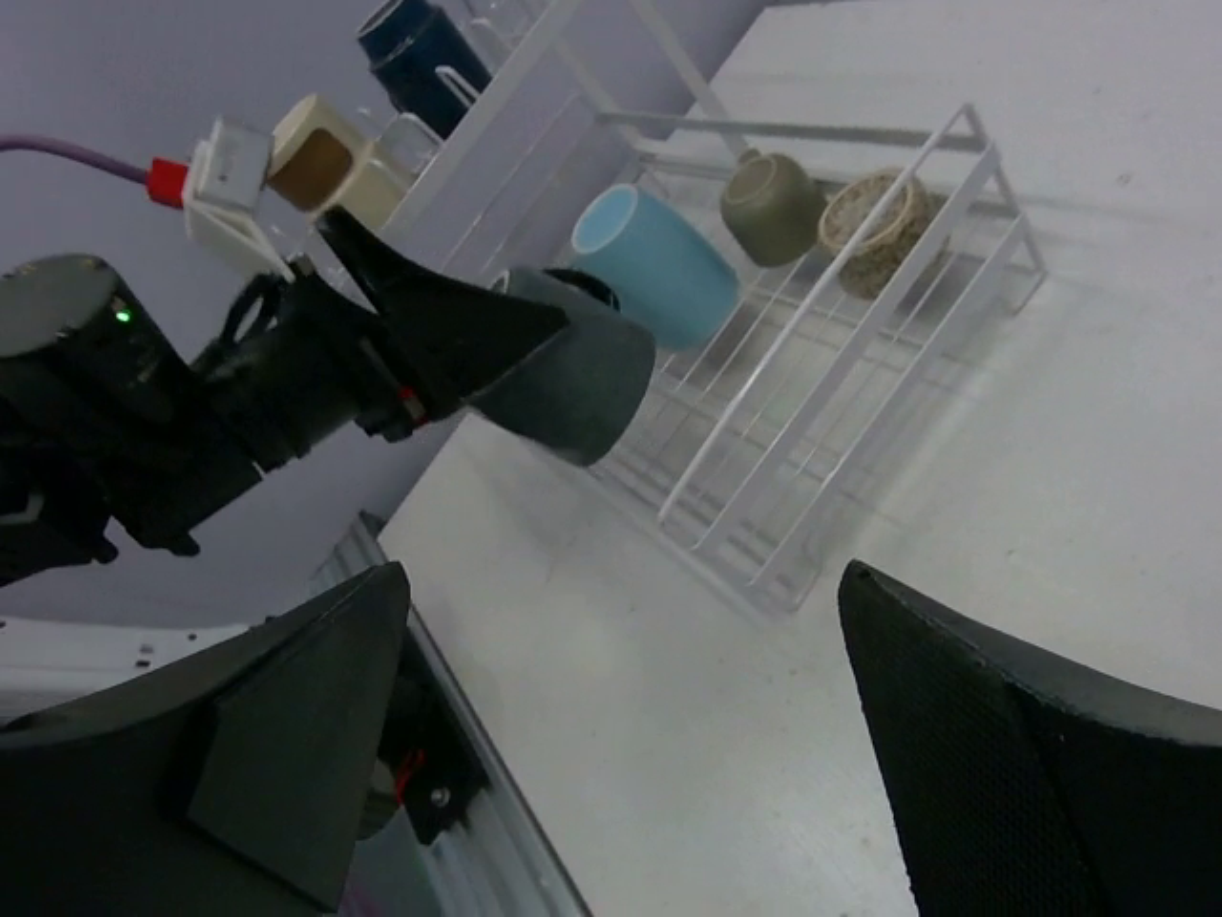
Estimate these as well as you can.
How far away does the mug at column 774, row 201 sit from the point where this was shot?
0.485 m
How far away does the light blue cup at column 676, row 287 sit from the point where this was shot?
0.500 m
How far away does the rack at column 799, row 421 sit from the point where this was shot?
0.377 m
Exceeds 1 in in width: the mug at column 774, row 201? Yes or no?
yes
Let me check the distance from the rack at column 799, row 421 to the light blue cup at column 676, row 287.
0.166 m
